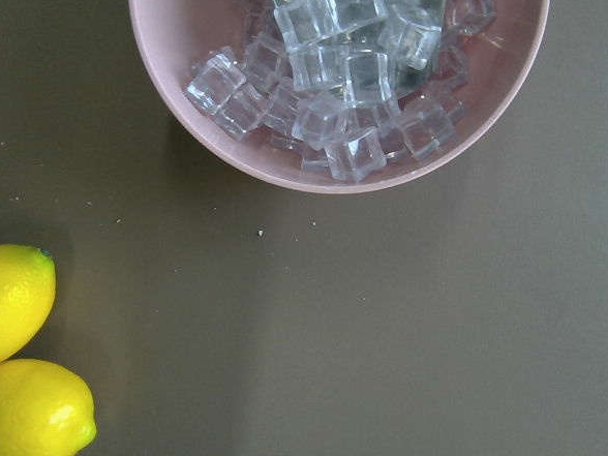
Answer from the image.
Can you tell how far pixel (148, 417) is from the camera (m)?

0.341m.

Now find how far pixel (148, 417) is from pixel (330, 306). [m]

0.151m.

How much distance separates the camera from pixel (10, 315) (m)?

0.288m.

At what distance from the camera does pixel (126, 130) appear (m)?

0.330m.

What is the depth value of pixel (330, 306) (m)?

0.330m.

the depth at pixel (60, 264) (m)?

0.337m.

